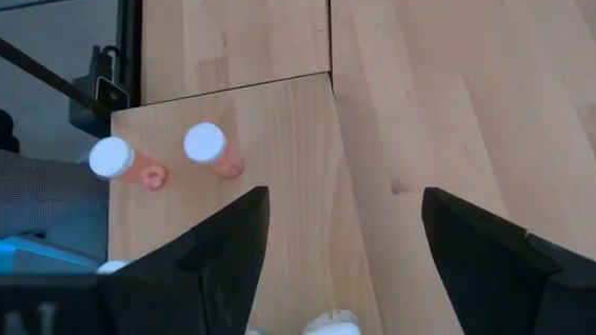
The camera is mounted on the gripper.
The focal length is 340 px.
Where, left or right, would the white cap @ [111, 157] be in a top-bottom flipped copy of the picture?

left

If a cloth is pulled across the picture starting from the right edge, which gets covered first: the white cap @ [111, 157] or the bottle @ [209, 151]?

the bottle

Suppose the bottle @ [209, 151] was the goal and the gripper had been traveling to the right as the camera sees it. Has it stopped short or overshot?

overshot

